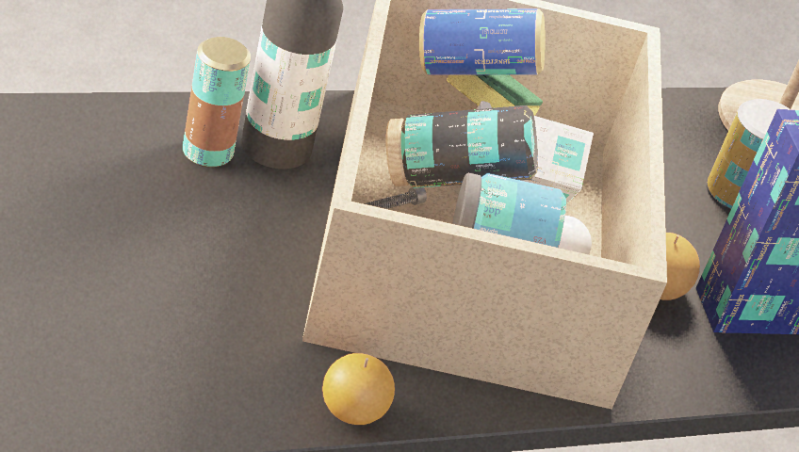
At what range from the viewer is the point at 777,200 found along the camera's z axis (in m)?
1.550

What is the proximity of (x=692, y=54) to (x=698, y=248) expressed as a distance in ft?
5.438

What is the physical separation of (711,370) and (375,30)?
0.474 metres

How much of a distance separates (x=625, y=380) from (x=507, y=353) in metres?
0.139

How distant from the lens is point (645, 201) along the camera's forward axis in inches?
61.08

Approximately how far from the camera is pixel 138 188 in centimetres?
165.3

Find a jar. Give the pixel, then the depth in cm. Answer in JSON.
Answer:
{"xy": [462, 146], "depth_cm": 160.5}

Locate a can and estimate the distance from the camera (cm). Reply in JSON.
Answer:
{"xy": [481, 41], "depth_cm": 164.5}

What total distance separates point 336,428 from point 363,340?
100 mm

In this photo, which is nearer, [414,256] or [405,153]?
[414,256]

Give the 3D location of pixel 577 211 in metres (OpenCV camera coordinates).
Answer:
(0.190, -0.016, 1.763)

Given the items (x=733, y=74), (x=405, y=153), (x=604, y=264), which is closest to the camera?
(x=604, y=264)

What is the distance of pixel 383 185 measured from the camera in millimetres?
1730

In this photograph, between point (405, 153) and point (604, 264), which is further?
point (405, 153)

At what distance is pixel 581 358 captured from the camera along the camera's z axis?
1521 millimetres

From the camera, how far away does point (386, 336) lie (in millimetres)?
1529

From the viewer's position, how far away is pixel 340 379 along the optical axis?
4.753ft

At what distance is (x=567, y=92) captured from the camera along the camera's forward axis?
5.909 ft

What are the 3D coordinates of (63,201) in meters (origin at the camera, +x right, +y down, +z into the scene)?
(-0.330, -0.025, 1.618)
